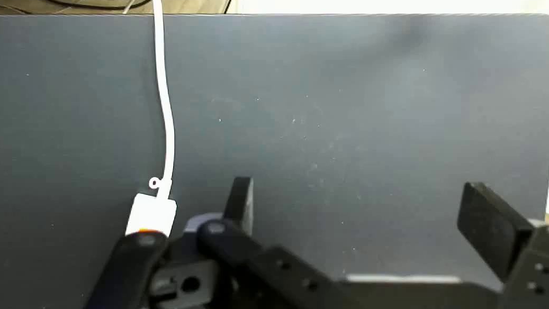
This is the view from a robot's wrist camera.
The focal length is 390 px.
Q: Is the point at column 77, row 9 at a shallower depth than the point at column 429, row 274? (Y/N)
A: N
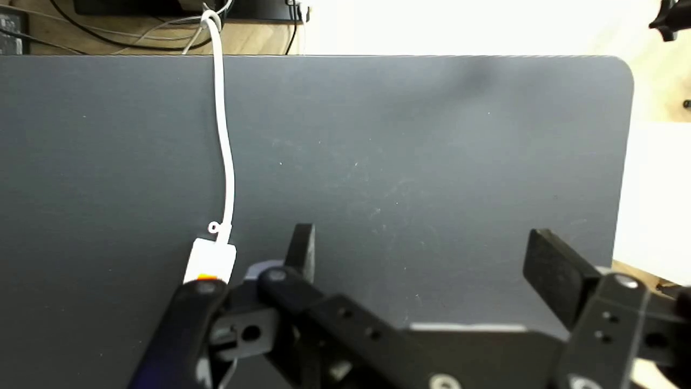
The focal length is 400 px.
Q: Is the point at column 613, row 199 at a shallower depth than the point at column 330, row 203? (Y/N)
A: N
